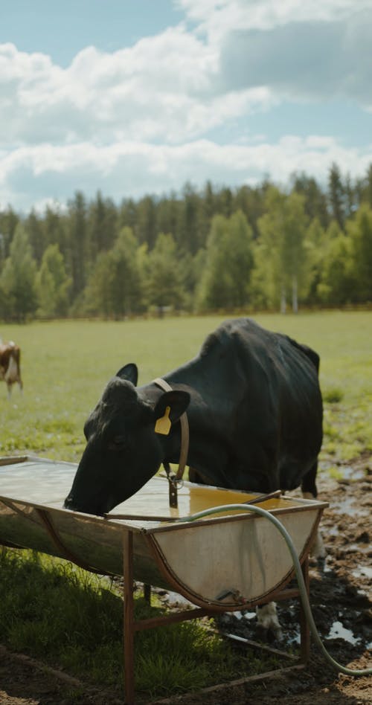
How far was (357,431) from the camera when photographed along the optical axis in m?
13.0

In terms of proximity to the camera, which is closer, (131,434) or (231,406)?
(131,434)

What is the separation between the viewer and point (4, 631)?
5.34 metres

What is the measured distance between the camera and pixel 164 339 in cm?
4062

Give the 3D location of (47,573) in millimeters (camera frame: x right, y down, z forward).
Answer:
(-1055, 1692, 6172)

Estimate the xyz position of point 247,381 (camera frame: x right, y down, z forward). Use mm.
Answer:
(470, 225, 6180)

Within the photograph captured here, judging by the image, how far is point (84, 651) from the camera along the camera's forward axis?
4.95 m

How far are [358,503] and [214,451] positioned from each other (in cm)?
344

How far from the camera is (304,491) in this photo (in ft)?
26.6

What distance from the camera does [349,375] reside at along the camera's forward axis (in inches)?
814

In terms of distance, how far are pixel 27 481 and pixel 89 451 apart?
190 cm

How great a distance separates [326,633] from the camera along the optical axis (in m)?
5.46

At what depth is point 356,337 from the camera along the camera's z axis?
36188 mm

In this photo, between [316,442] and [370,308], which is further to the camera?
[370,308]

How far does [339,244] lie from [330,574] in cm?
7479

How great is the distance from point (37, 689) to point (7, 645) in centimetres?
78

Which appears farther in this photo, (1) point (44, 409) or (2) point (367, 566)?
(1) point (44, 409)

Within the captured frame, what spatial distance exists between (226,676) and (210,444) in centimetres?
171

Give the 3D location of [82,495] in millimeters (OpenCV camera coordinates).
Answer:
(-618, 853, 4809)

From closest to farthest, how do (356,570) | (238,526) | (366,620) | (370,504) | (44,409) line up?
(238,526) < (366,620) < (356,570) < (370,504) < (44,409)

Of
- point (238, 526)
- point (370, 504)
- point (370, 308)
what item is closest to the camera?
point (238, 526)

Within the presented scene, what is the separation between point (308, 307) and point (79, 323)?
22235 mm

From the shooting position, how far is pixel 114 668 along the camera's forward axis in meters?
4.64
